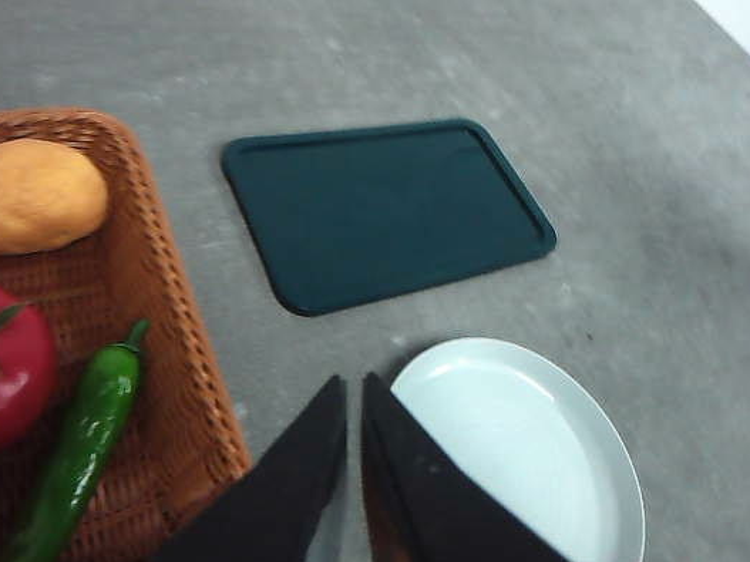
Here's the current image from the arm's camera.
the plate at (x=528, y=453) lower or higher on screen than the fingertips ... lower
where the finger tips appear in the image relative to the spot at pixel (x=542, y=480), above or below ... above
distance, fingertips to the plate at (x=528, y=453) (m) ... 0.353
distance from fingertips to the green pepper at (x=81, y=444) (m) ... 0.248
